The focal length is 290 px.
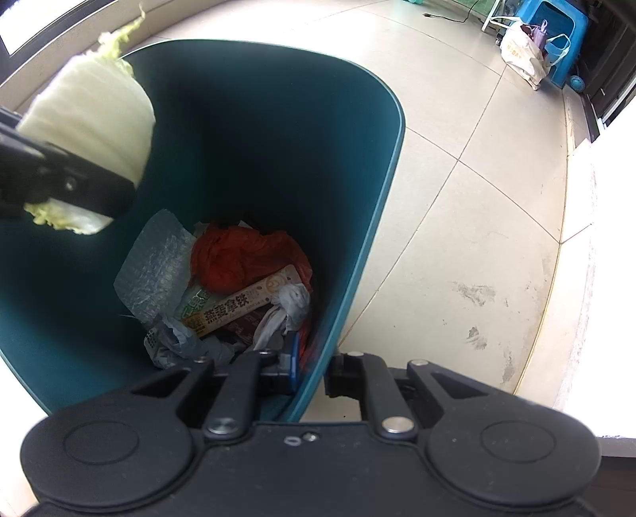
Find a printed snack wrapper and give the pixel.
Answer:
[239, 306]

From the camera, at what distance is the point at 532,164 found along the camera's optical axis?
0.50 metres

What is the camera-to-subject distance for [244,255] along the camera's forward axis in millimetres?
281

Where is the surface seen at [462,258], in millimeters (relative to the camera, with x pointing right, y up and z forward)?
(223, 14, 399)

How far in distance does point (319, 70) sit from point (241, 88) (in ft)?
0.19

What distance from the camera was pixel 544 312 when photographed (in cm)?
36.5

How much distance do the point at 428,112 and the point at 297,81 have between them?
514mm

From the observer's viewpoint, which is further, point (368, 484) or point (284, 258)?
point (284, 258)

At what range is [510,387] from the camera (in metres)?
0.32

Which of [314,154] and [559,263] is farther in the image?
[559,263]

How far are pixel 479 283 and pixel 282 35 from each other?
796 millimetres

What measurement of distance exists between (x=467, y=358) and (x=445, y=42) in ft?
3.26

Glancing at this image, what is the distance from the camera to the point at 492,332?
35.4 centimetres

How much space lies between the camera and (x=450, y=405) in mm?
62

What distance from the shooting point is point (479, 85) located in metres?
0.61

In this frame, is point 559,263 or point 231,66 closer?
point 231,66

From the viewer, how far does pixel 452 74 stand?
24.27 inches

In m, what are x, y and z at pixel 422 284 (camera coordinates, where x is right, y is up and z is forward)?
(0.148, -0.023, 0.380)
